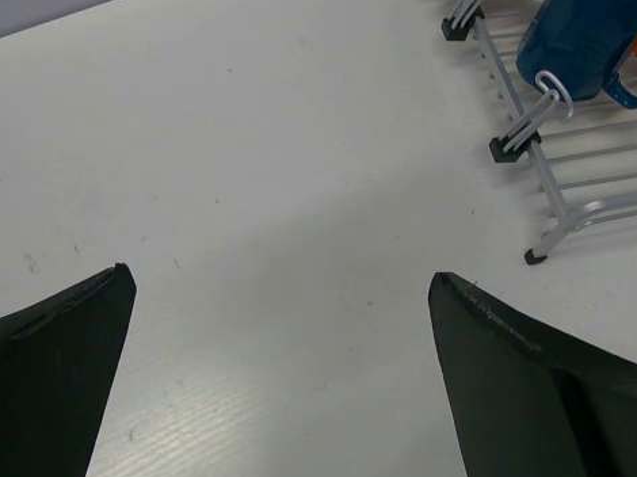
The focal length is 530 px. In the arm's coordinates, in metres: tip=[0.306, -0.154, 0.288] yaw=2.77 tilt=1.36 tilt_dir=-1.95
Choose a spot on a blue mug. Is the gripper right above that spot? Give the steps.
Blue mug: pixel (605, 0)
Spot straight below the gripper: (285, 411)
Gap right in the picture ~ 0.228 m
Gap up in the picture ~ 0.266 m
Picture right, in the arm's axes = (cos(yaw), sin(yaw)) = (cos(2.77), sin(2.77)) = (-0.932, 0.363)
Picture up, in the arm's axes = (-sin(yaw), cos(yaw)) = (-0.363, -0.932)
Move = gap right * picture right + gap up * picture up = 0.228 * (-0.932, 0.363) + 0.266 * (-0.363, -0.932) = (-0.309, -0.165) m
New position = tip + move = (0.306, -0.154) + (-0.309, -0.165) = (-0.003, -0.319) m
Distance to move = sqrt((-0.309)**2 + (-0.165)**2) = 0.350 m
Lined up (within 0.02 m)? 0.350 >= 0.02, so no
